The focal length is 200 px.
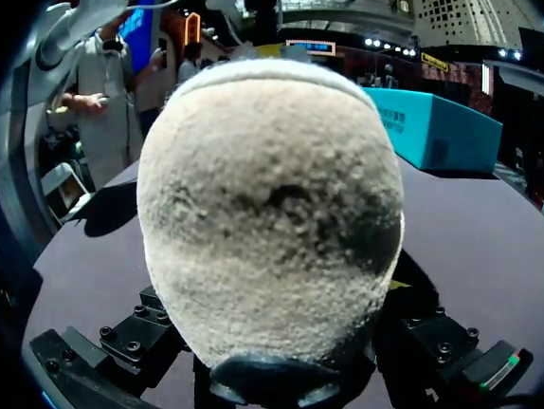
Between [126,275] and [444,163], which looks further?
[444,163]

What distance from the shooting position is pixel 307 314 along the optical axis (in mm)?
46

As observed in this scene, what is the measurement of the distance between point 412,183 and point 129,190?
18.38 inches

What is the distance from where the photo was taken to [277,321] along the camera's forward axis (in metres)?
0.046

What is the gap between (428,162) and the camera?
270 mm

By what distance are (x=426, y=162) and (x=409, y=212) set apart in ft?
0.549

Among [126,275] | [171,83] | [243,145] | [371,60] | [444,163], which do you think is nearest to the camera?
[243,145]

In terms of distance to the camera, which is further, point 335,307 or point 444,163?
point 444,163

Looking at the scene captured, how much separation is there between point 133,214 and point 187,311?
23.3 cm

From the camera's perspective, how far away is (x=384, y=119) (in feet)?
1.267

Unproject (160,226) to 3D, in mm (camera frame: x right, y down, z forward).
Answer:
(-31, 6, 49)

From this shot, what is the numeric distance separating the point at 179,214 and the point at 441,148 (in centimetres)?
39.9

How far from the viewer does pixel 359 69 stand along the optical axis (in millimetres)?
3917

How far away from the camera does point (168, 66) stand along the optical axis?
2.520 meters

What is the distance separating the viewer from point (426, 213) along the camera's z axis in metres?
0.181

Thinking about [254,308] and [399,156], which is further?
[399,156]

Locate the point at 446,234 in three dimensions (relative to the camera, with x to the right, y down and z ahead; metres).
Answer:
(0.180, 0.033, 0.147)

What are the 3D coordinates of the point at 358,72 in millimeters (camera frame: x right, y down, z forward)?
(2146, -3409, 3959)

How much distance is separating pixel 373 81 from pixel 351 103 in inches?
205.81

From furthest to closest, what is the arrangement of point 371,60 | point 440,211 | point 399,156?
1. point 371,60
2. point 399,156
3. point 440,211

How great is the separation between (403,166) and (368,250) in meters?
0.338

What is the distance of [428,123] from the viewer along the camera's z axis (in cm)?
23.8

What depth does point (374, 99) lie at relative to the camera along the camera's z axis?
1.350 ft
